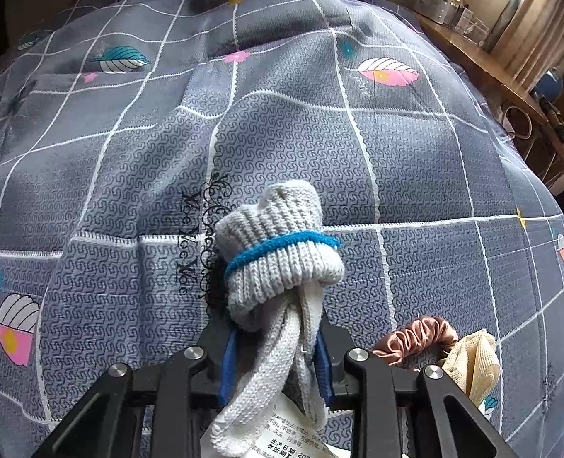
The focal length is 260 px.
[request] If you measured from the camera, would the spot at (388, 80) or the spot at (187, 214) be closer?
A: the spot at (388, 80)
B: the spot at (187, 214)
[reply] B: the spot at (187, 214)
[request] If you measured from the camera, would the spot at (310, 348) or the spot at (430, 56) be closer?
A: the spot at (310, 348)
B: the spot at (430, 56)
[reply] A: the spot at (310, 348)
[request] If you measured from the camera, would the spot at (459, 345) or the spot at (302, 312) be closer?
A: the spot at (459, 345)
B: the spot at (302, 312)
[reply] B: the spot at (302, 312)
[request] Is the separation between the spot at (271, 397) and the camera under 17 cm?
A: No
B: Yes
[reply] B: Yes
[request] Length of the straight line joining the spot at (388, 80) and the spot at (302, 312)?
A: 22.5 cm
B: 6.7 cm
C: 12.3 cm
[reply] A: 22.5 cm
